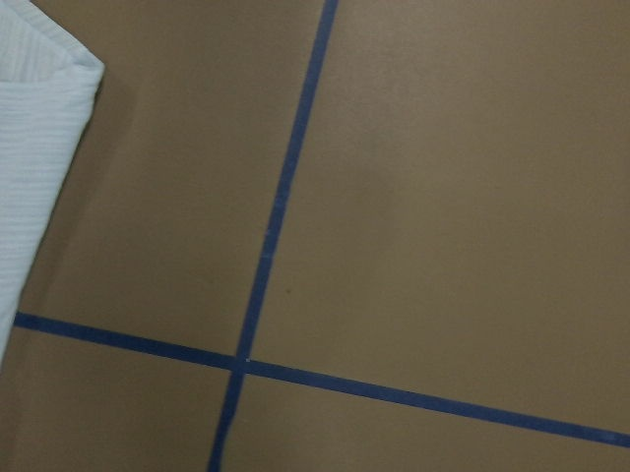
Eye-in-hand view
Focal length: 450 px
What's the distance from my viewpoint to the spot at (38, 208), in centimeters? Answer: 29.8 cm
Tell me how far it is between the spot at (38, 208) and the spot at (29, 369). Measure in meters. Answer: 0.108 m
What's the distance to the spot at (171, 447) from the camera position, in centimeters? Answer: 30.8 cm
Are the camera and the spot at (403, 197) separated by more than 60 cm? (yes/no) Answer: no
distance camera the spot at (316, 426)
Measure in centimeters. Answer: 31.8 cm
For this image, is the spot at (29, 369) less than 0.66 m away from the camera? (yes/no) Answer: yes
